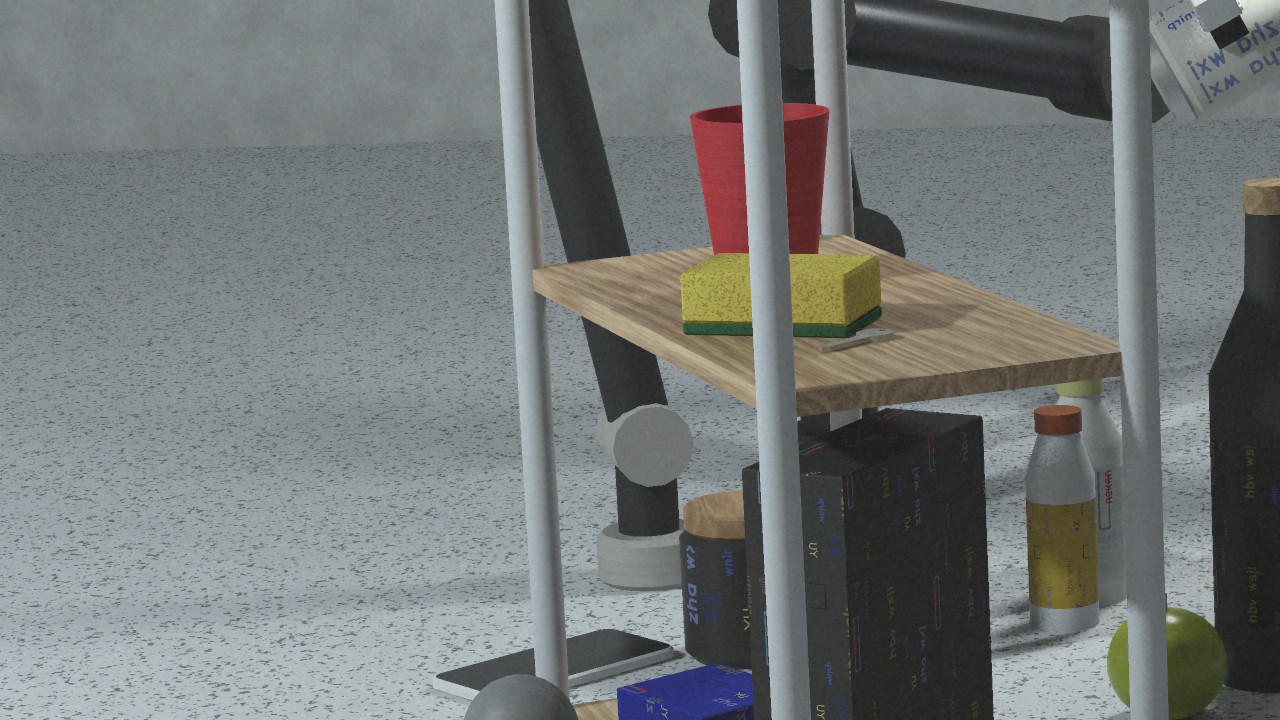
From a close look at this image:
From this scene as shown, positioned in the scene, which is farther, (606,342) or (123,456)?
(123,456)

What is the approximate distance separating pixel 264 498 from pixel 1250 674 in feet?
2.97

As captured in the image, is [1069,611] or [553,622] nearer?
[553,622]

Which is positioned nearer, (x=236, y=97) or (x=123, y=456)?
(x=123, y=456)

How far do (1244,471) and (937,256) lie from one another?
151.3 centimetres

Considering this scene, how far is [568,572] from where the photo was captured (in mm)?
2714

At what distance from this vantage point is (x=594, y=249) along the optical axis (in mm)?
2613

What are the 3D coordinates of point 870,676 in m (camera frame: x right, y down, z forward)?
(0.120, 0.165, 2.064)

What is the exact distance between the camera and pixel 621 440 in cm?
263.1

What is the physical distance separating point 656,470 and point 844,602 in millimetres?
609

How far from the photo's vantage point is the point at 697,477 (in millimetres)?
2971

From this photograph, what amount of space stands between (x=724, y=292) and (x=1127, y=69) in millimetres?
255

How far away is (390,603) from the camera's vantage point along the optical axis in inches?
104.65

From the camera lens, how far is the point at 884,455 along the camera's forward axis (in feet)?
6.79

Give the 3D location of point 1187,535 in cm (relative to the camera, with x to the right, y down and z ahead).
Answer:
(37.7, 12.1, 272.2)

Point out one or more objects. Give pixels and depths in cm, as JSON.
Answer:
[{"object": "phone", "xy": [583, 662], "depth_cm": 246.1}, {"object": "sponge", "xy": [817, 295], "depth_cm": 204.6}]

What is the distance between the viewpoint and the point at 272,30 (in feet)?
15.66

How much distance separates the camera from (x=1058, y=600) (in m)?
2.50
